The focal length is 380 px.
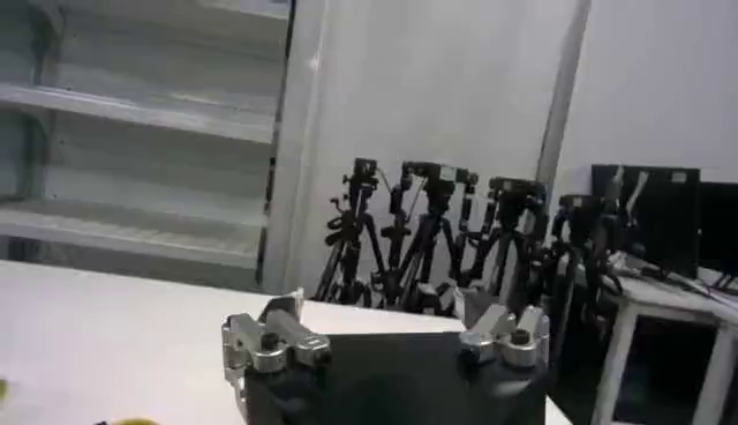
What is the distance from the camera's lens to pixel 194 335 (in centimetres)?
49.1

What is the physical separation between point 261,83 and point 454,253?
94.5 cm

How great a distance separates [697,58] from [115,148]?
97.19 inches

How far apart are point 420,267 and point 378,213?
15.90 inches

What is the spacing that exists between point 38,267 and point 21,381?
0.348m

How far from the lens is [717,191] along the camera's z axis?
4.508ft

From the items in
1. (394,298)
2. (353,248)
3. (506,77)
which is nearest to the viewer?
(353,248)

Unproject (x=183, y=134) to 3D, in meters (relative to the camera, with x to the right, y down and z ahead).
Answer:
(-0.692, -0.310, 1.385)

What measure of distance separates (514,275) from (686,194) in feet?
1.963

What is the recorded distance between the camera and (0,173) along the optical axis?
1.242 metres

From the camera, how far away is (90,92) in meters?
1.368

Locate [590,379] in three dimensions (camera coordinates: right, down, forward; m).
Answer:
(0.748, 0.547, 1.301)

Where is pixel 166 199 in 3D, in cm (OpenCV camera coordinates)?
(-77.0, -7.7, 141.3)

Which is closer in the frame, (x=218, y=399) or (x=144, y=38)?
(x=218, y=399)

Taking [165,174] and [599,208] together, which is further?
[165,174]

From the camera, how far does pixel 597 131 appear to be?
1708mm

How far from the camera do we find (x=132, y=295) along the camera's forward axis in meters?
0.577

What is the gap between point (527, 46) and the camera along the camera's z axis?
163.3 cm

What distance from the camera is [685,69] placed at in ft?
5.613

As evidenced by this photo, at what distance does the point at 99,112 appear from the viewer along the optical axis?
103.6 cm

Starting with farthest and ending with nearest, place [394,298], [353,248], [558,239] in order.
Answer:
[558,239] → [394,298] → [353,248]

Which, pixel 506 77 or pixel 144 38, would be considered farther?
pixel 506 77

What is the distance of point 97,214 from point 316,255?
31.27 inches
